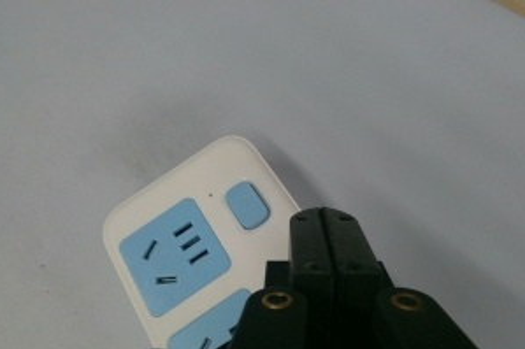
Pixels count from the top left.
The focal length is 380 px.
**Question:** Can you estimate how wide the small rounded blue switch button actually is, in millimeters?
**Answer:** 12 millimetres.

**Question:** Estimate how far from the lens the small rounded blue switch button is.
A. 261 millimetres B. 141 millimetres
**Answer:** B

